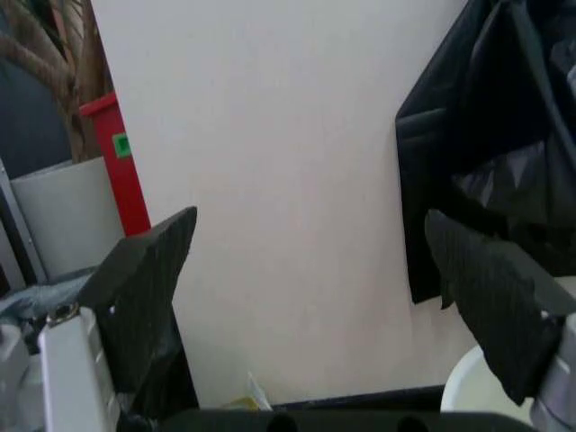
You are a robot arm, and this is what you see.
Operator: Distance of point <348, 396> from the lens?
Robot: 58.4 centimetres.
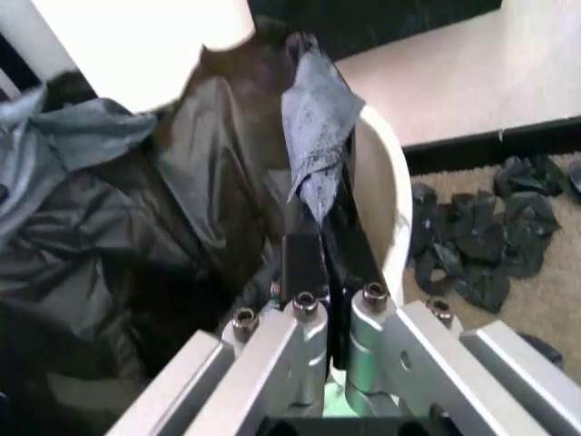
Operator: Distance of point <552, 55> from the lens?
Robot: 38.3 centimetres.
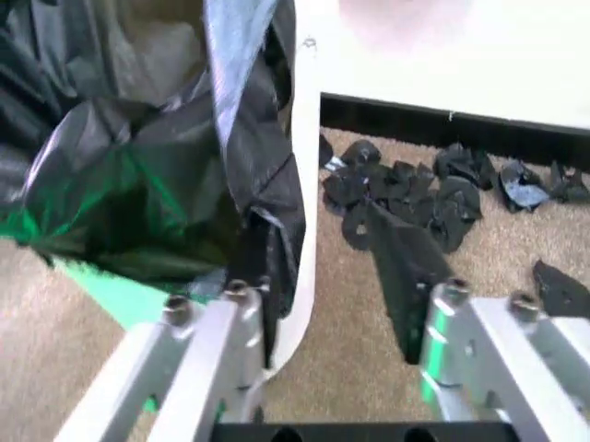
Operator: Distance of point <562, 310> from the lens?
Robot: 33.1 centimetres.
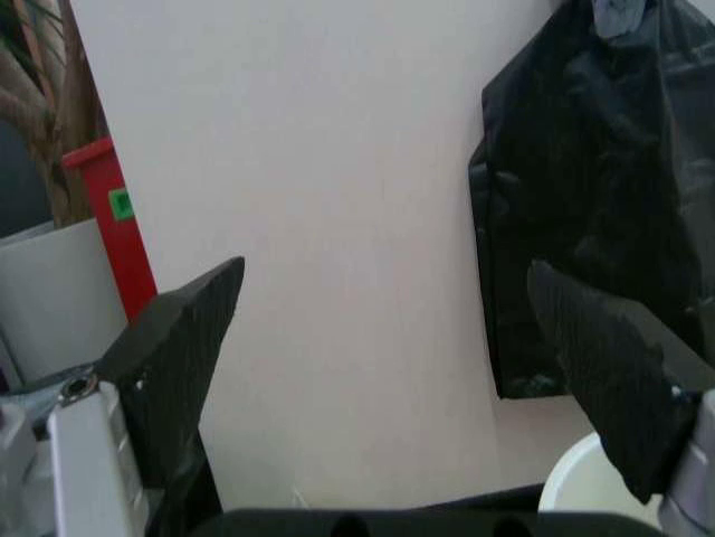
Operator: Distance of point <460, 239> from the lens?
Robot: 48.1 centimetres.
